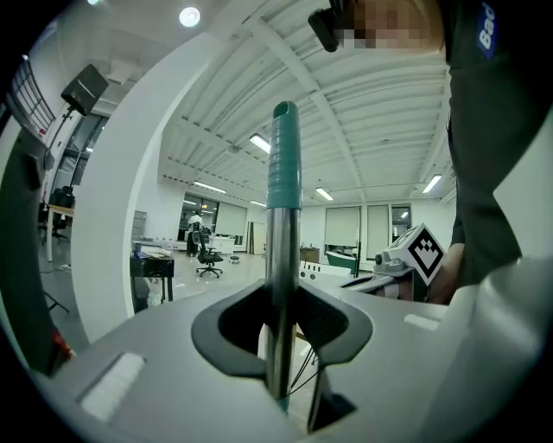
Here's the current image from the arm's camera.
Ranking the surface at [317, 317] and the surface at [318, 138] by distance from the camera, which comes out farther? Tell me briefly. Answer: That would be the surface at [318, 138].
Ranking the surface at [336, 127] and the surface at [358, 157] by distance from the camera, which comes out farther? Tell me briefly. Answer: That would be the surface at [358, 157].
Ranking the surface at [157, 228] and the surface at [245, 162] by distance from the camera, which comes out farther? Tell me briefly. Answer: That would be the surface at [157, 228].
